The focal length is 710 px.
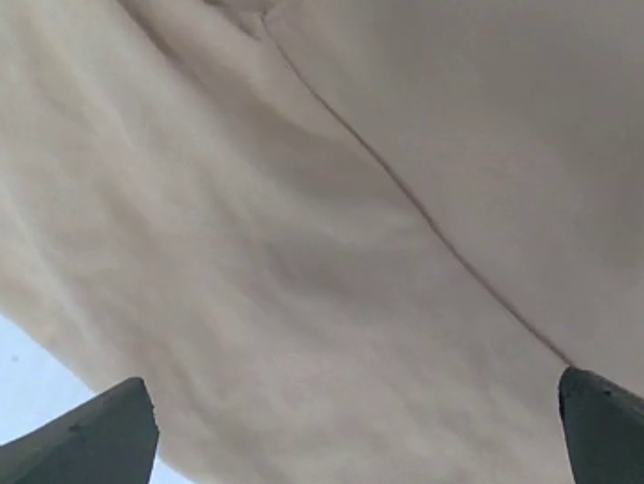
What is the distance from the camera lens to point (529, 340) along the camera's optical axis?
7.27 inches

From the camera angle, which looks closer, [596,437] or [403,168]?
[596,437]

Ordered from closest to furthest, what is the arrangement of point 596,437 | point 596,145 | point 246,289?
1. point 596,437
2. point 596,145
3. point 246,289

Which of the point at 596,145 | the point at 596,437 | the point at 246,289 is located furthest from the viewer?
the point at 246,289

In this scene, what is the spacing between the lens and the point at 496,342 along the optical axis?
0.187 meters

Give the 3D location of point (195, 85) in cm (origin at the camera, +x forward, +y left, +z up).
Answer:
(19.6, 3.4, 4.2)

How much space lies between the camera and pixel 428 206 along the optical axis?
0.186 metres

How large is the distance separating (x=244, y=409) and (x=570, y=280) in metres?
0.103

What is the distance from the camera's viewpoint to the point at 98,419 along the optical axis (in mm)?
117

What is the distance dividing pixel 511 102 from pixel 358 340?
7.7 centimetres

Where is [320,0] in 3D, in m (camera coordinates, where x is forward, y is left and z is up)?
(0.183, 0.000, 0.061)

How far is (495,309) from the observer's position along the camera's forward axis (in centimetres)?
18.6

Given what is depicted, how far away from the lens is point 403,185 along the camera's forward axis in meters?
0.186

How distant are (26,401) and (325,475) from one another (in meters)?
0.101

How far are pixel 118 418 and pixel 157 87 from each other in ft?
0.343

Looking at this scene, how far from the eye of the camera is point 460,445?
0.641 feet

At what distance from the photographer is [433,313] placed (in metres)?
0.191

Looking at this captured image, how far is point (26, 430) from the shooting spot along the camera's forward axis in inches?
9.01

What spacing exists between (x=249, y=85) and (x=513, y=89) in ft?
0.227

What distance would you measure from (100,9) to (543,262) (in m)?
0.138

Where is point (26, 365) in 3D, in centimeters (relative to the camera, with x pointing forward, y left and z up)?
(22.4, 9.5, -4.0)

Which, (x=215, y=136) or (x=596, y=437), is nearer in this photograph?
(x=596, y=437)

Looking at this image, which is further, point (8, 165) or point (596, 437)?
point (8, 165)
